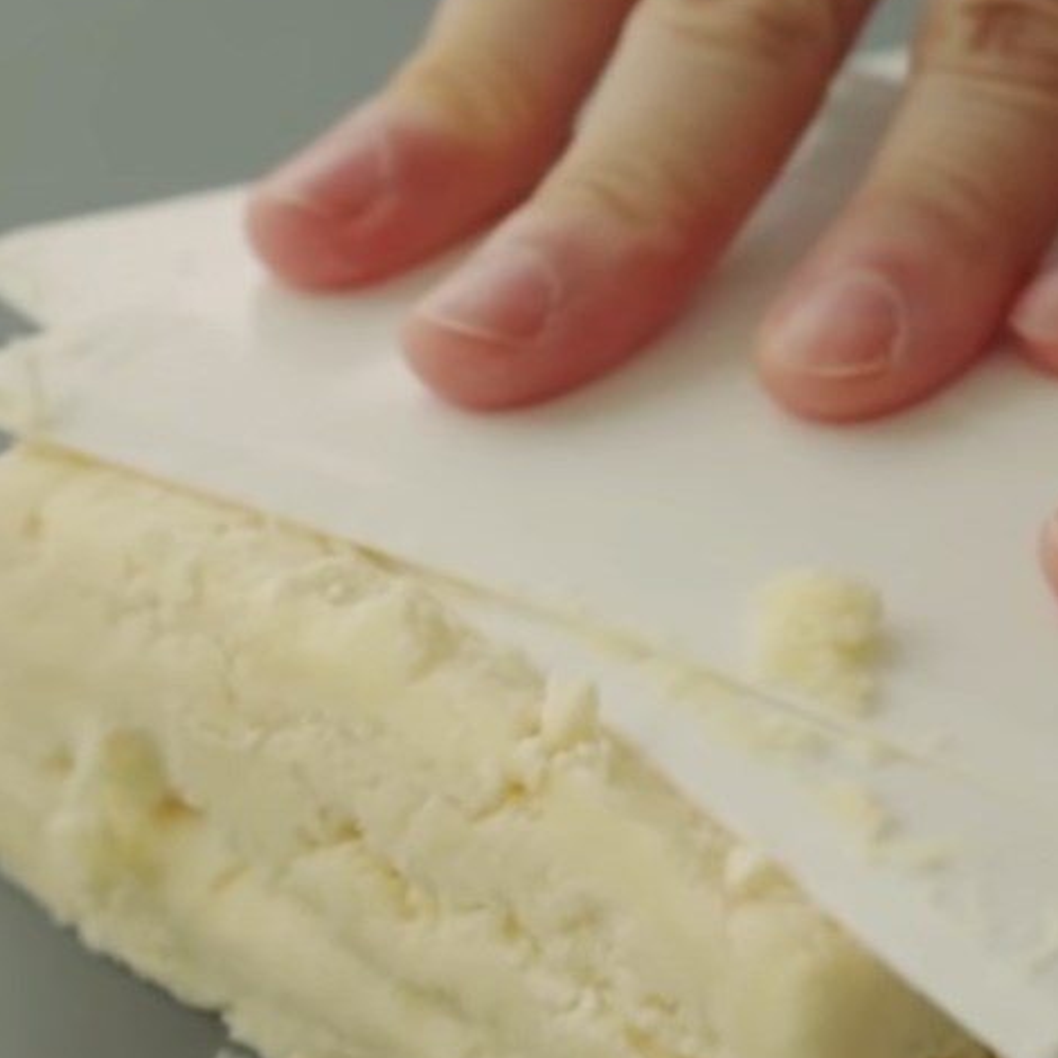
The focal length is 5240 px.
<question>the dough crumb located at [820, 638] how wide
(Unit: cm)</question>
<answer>1.2 cm</answer>
